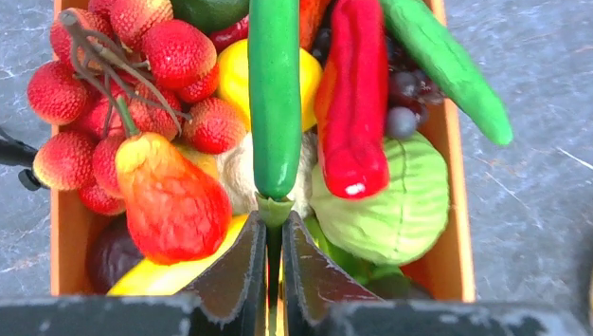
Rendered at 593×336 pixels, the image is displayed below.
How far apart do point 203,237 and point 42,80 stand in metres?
0.138

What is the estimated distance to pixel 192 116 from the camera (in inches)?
9.92

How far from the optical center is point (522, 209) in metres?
0.457

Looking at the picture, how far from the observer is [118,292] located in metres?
0.246

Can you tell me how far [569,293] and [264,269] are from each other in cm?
48.1

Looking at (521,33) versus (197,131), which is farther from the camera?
(521,33)

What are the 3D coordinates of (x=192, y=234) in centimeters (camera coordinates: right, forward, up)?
(-5.7, 22.2, -3.6)

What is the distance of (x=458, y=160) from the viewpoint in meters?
0.284

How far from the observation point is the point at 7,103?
0.430 metres

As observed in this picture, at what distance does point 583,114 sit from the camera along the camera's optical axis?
476mm

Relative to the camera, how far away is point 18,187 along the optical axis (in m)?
0.421

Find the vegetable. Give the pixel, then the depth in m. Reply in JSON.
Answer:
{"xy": [274, 62], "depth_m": 0.128}

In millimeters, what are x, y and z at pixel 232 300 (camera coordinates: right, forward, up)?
(-11, 72, -23)

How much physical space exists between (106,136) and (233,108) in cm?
8.4

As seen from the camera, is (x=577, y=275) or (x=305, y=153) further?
(x=577, y=275)

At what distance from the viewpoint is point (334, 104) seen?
240 millimetres

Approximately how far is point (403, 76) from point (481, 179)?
0.822 ft
